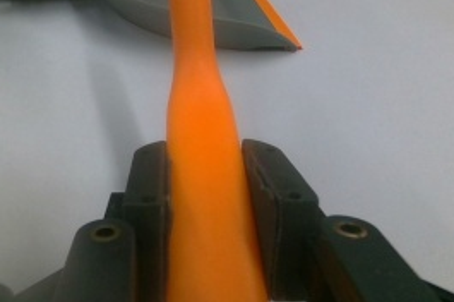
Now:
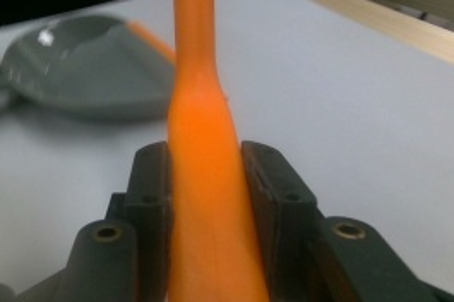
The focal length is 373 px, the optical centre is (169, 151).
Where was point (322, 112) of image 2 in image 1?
[407, 90]
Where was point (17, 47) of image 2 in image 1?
out of view
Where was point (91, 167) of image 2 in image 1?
[140, 75]
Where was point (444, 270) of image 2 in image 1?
out of view
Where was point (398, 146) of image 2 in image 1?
out of view
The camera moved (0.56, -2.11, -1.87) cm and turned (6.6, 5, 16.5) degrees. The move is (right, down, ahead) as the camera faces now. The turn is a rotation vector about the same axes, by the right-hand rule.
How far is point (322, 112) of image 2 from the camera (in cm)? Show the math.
In image 1: (407, 90)
Lens distortion: small
Corrected for the turn = (407, 90) rotated by (-6.6, -5, -16.5) degrees = (341, 79)
Disparity in y = 79 − 112 = -33 px
Pixels from centre = 79 − 151 = -72 px
Depth = (focal length × move down − pixels from centre × move ahead) / disparity = (373 × (-2.11) − (-72) × (-1.87)) / (-33) = (-787.03 − 134.64) / (-33) = -921.67 / (-33) = 27.9 cm
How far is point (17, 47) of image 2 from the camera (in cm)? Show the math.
In image 1: out of view, so can't triangulate
Depth by eye ≈ 31.9 cm
